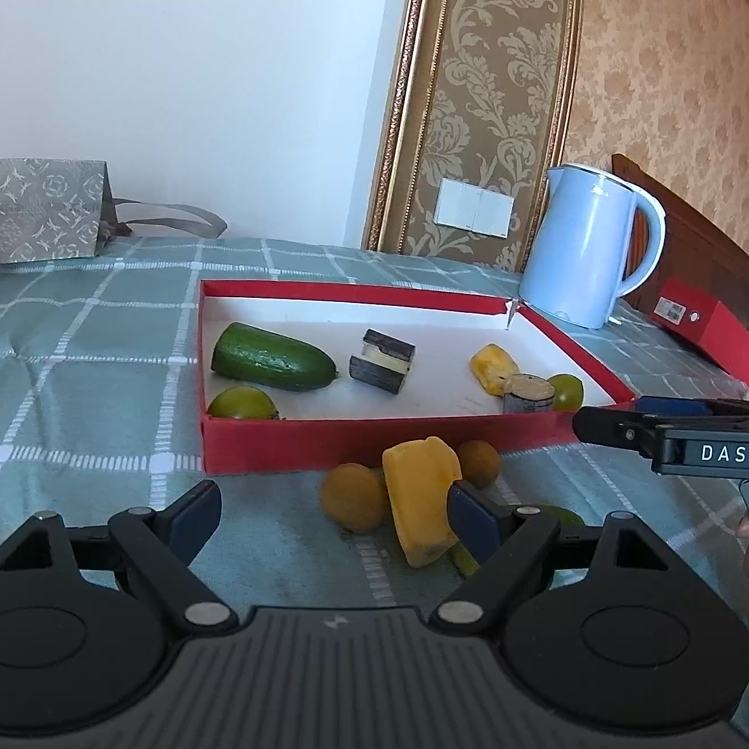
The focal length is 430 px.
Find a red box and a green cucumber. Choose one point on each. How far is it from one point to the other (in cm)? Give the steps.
Red box: pixel (315, 435), depth ≈ 19.8 cm
Green cucumber: pixel (251, 355), depth ≈ 25.1 cm
Difference across the image ≈ 5.7 cm
Depth difference = 25.1 − 19.8 = 5.3 cm
Distance = √(difference across the image² + depth difference²) = √(5.7² + 5.3²) = 7.8 cm
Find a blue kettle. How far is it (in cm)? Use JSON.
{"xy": [571, 279], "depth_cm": 53.9}
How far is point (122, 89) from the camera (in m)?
0.56
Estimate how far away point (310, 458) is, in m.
0.21
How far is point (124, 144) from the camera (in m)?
0.61
